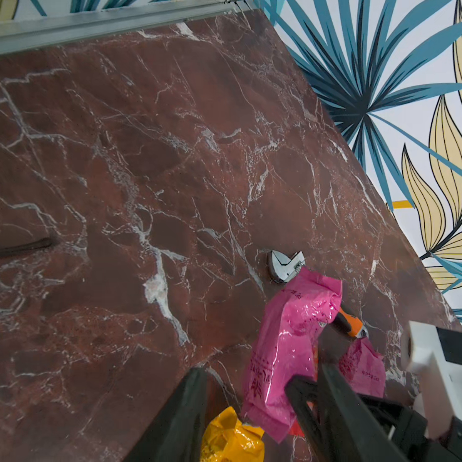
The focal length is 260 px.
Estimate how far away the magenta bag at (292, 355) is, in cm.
20.9
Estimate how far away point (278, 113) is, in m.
0.424
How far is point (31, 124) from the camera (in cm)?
21.7
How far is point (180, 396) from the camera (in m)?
0.076
